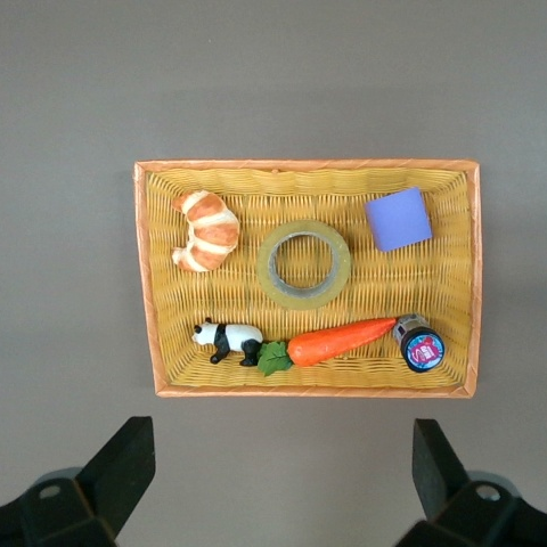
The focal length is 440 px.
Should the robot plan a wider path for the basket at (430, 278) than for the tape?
Yes
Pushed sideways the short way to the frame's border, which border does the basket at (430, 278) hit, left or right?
Right
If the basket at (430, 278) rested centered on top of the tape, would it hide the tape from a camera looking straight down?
Yes
